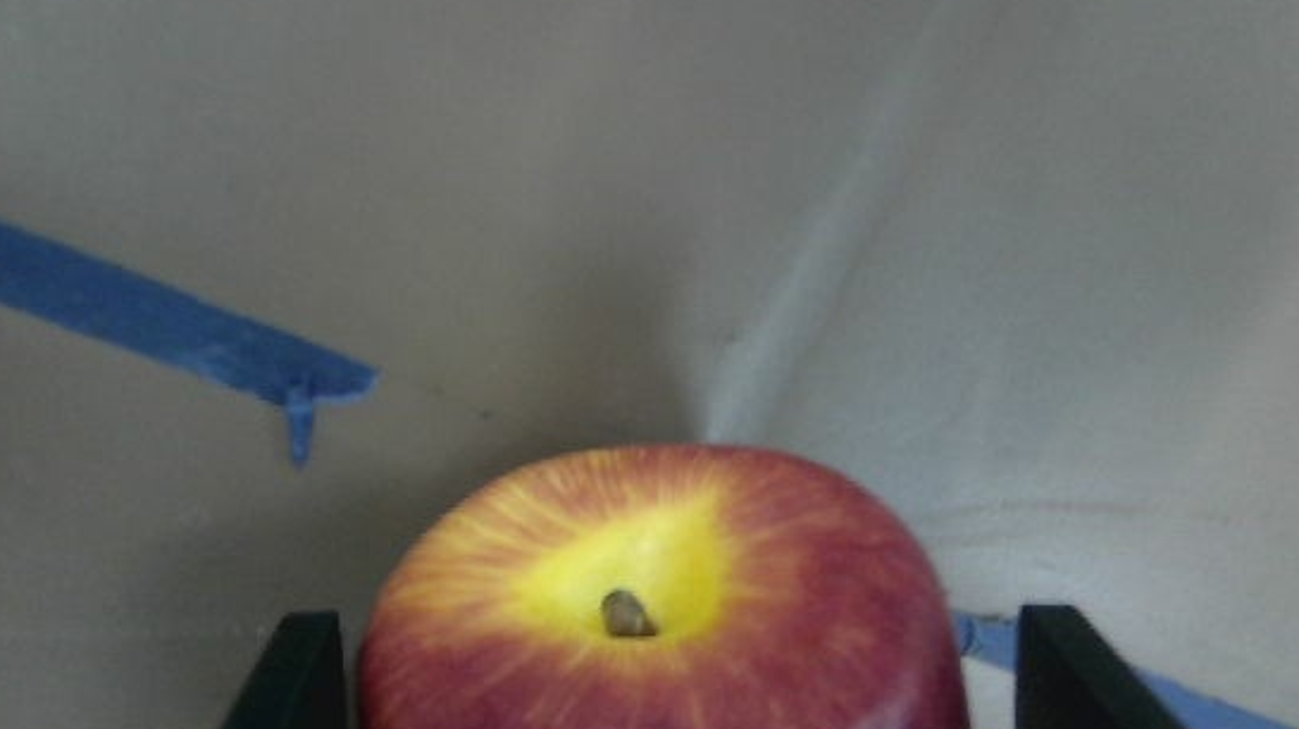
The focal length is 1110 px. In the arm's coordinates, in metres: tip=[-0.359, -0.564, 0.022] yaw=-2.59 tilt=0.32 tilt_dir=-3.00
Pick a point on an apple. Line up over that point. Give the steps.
Apple: pixel (666, 651)
Where the gripper would land: (636, 576)
Offset right in the picture ≈ -0.013 m, ignoring height (the point only appears right of the landing spot because of the viewpoint)
Offset up in the picture ≈ 0.021 m, ignoring height (the point only appears below the landing spot because of the viewpoint)
Picture right, in the arm's axes = (cos(yaw), sin(yaw)) = (cos(-2.59), sin(-2.59)) = (-0.852, -0.524)
Picture up, in the arm's axes = (-sin(yaw), cos(yaw)) = (0.524, -0.852)
Move = offset right × picture right + offset up × picture up = -0.013 × (-0.852, -0.524) + 0.021 × (0.524, -0.852) = (0.022, -0.011) m
Goal = tip + move = (-0.359, -0.564) + (0.022, -0.011) = (-0.337, -0.575) m
Length of the move = √(0.022² + (-0.011)²) = 0.025 m
Already lined up (within 0.02 m)? 0.025 ≥ 0.02, so no
